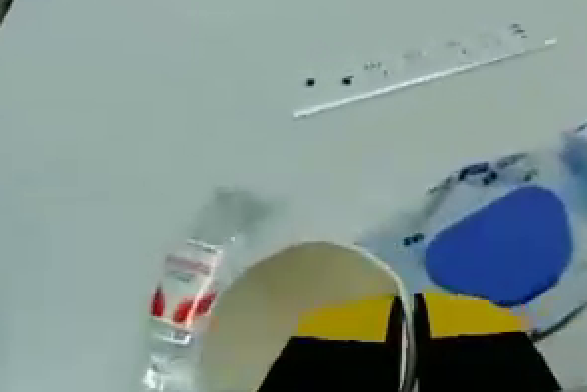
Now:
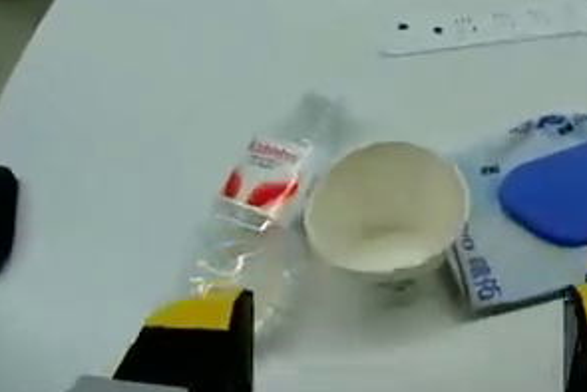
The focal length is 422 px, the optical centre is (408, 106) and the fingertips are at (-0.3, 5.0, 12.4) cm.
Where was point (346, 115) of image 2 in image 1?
[261, 197]
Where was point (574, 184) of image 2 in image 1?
[503, 239]
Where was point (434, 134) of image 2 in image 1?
[351, 206]
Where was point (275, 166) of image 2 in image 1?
[192, 278]
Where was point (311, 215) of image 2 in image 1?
[223, 334]
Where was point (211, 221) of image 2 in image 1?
[147, 334]
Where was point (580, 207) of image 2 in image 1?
[512, 264]
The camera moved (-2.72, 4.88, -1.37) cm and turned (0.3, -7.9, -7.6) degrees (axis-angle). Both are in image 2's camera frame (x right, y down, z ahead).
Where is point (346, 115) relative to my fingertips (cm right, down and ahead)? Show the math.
In image 1: (261, 197)
Lens distortion: small
Without the rotation = (261, 197) rotated by (-0.3, 7.9, 7.6) degrees = (313, 180)
Disparity in y = 180 - 115 = 65 px
Pixels from centre = 180 - 106 = 74 px
Depth = (focal length * move down - pixels from centre * move ahead) / disparity = (422 * 4.88 - 74 * (-1.37)) / 65 = (2059.36 - (-101.38)) / 65 = 2160.74 / 65 = 33.2 cm
Right of the camera = (x - centre x) * depth / focal length = (346 - 408) * 33.2 / 422 = -4.9 cm
Down from the camera = (y - centre y) * depth / focal length = (115 - 106) * 33.2 / 422 = 0.7 cm
Offset = (right, down, depth) - fingertips = (-4.9, 0.7, 33.2) - (-0.3, 5.0, 12.4) = (-4.6, -4.3, 20.8) cm
Would the fingertips close on that exact spot? no
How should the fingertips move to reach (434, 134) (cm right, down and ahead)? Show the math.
In image 1: (351, 206)
Lens distortion: small
Without the rotation = (351, 206) rotated by (-0.3, 7.9, 7.6) degrees = (397, 203)
Disparity in y = 203 - 134 = 69 px
Pixels from centre = 203 - 106 = 97 px
Depth = (focal length * move down - pixels from centre * move ahead) / disparity = (422 * 4.88 - 97 * (-1.37)) / 69 = (2059.36 - (-132.89)) / 69 = 2192.25 / 69 = 31.8 cm
Right of the camera = (x - centre x) * depth / focal length = (434 - 408) * 31.8 / 422 = 2.0 cm
Down from the camera = (y - centre y) * depth / focal length = (134 - 106) * 31.8 / 422 = 2.1 cm
Offset = (right, down, depth) - fingertips = (2.0, 2.1, 31.8) - (-0.3, 5.0, 12.4) = (2.3, -2.9, 19.4) cm
Would the fingertips close on that exact spot? no
